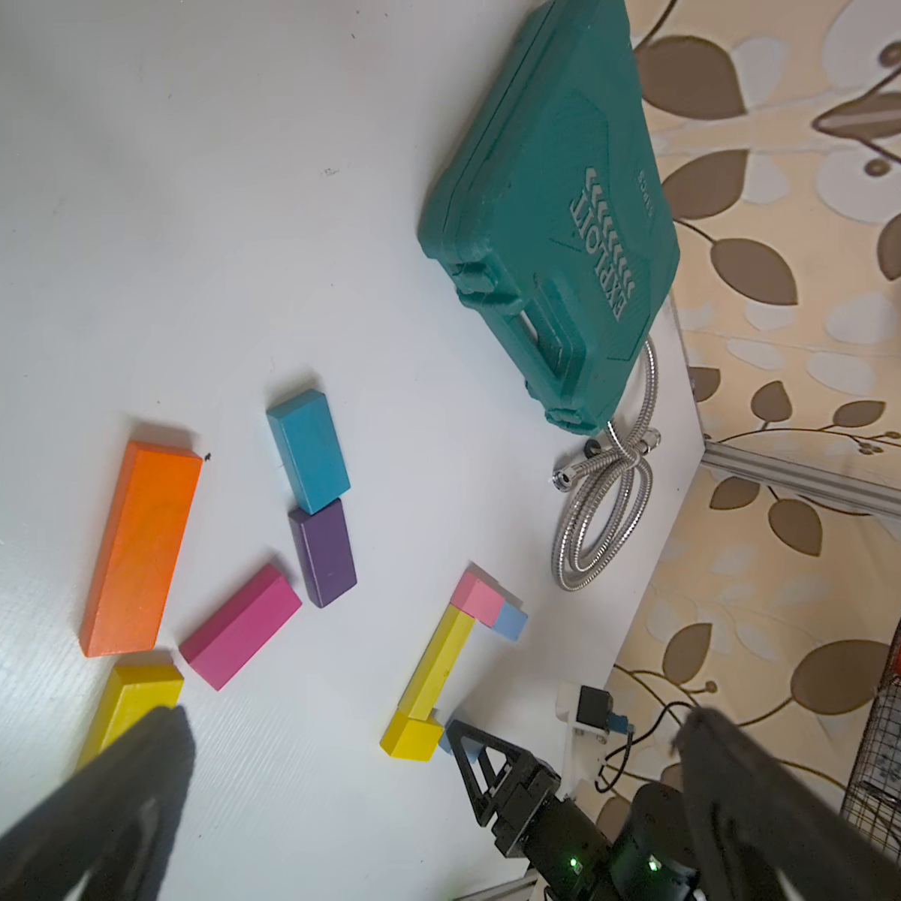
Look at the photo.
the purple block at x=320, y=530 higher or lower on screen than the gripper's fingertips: higher
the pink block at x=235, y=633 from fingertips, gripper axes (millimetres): 108 to the left, 115 down and 136 forward
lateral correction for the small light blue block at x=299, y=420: left
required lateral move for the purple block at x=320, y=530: left
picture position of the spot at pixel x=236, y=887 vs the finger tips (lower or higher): lower
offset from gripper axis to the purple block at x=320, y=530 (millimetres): 68 to the left and 85 down
